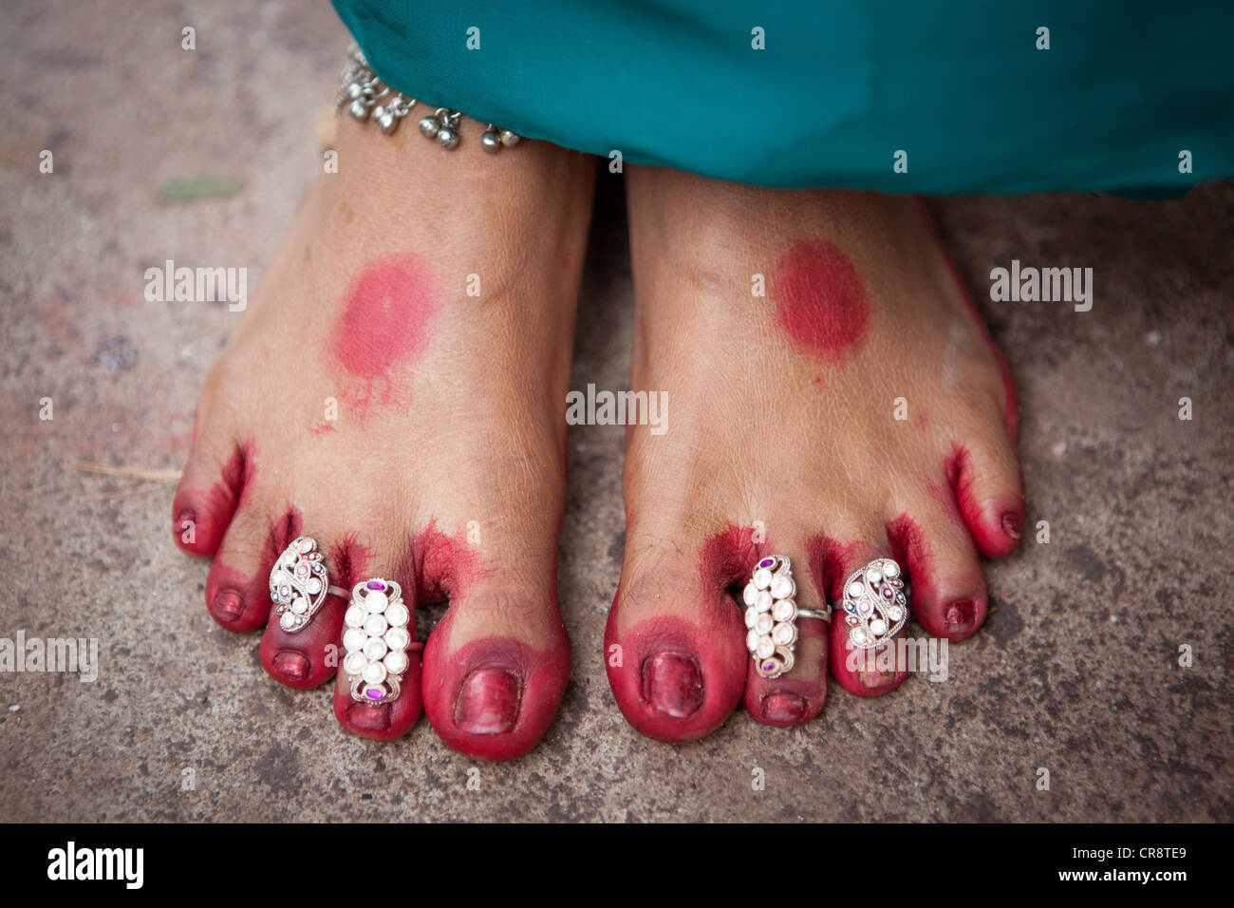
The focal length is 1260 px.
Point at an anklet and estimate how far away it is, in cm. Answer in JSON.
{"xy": [399, 106], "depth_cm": 32.3}
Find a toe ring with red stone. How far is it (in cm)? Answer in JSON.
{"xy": [375, 641], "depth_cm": 29.3}
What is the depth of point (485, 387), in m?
0.312
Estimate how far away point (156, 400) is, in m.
0.352
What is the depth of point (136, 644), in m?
0.311
